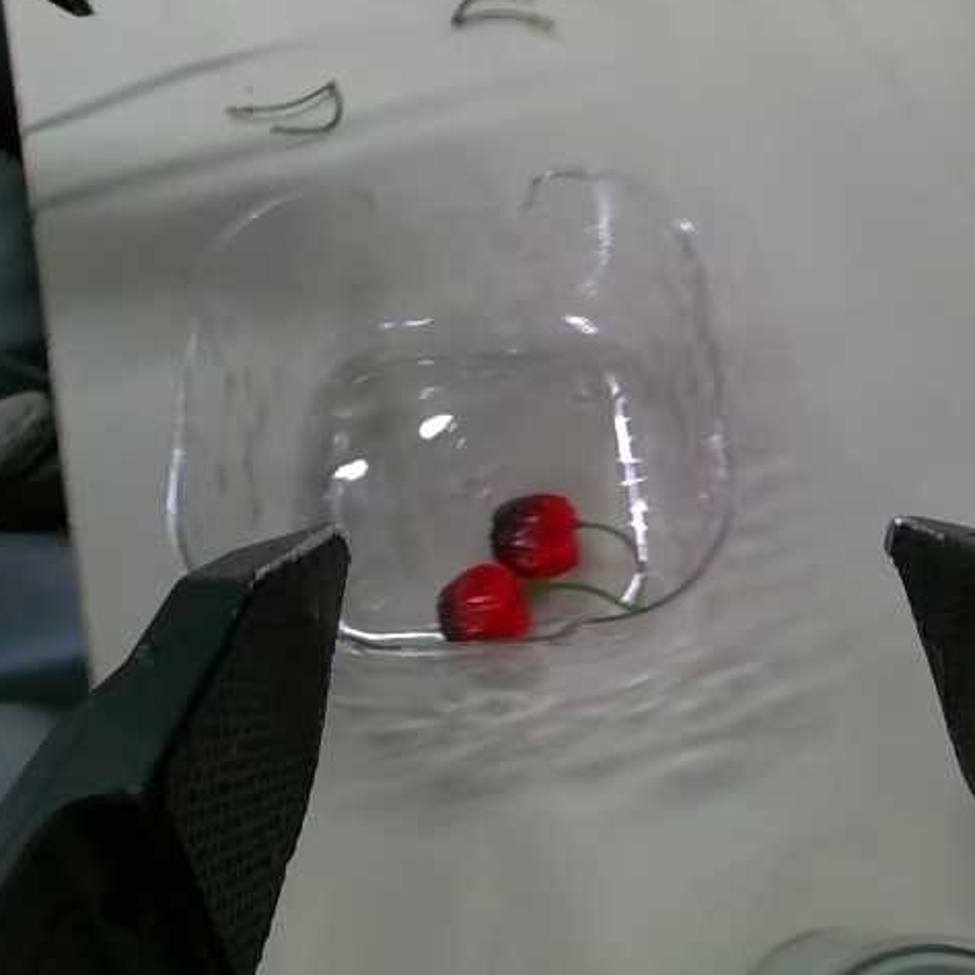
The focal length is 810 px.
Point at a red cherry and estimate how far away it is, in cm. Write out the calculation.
Pixel: (482, 603)
Edge pixels: (439, 602), (525, 602)
Size in pixels = 525 - 439 = 86 px
Physical size ≈ 2.7 cm
Distance from the camera = focal length · physical size / size in pixels = 810 · 2.7 / 86 = 25.4 cm
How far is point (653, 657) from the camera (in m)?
0.264
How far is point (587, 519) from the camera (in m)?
0.285
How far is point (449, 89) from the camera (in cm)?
37.4
